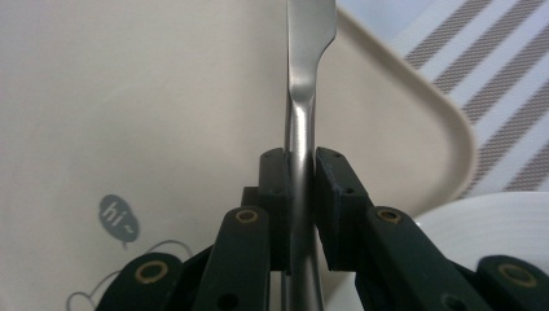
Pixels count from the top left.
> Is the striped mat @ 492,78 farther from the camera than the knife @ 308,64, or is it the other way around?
Between the striped mat @ 492,78 and the knife @ 308,64, the greater distance from the camera belongs to the striped mat.
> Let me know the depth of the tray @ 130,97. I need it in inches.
The tray @ 130,97 is at a depth of 6.9 inches.
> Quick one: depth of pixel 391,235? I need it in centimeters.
Relative to the camera, pixel 391,235 sits at a depth of 6.4 centimeters.
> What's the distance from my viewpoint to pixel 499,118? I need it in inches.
Relative to the camera, pixel 499,118 sits at a depth of 6.3 inches.
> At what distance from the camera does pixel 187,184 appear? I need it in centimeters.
Looking through the camera, pixel 187,184 is about 16.1 centimeters away.
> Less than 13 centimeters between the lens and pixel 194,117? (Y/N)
N
